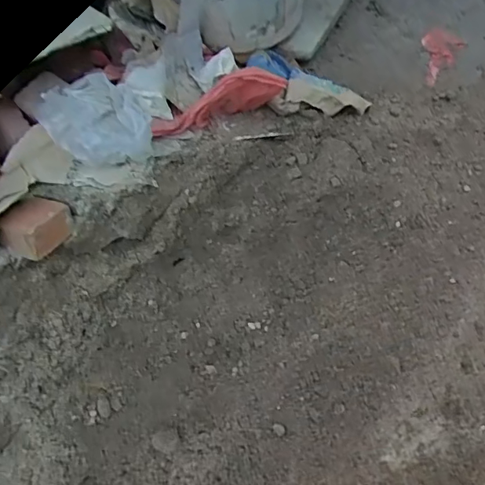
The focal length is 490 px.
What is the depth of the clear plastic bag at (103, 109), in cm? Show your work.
Edge pixels: (36, 115), (171, 116)
Real span ≈ 21.6 cm
Span in the image = √((171 - 36)² + (116 - 115)²) = 135 px
Distance = focal length × real span / span in the image = 490 × 21.6 / 135 = 78.4 cm
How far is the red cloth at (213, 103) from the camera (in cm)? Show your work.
Edge pixels: (151, 128), (287, 80)
Real span ≈ 24.5 cm
Span in the image = √((287 - 151)² + (128 - 80)²) = 144 px
Distance = focal length × real span / span in the image = 490 × 24.5 / 144 = 83.4 cm
